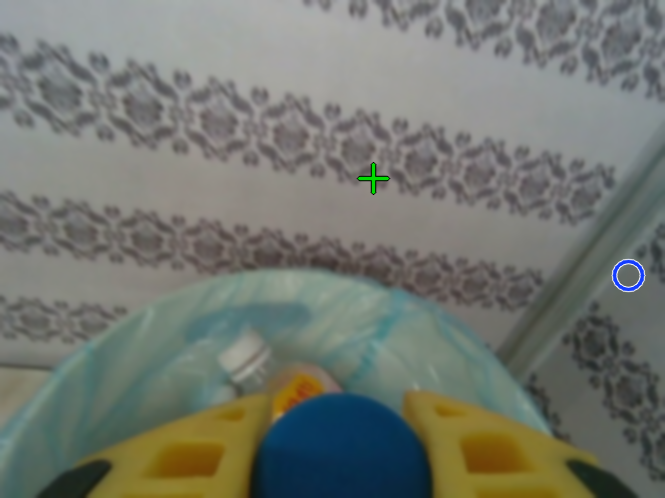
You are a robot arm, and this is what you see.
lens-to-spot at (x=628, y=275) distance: 43 centimetres
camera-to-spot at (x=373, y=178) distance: 39 centimetres
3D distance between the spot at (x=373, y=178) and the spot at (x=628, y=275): 28 centimetres
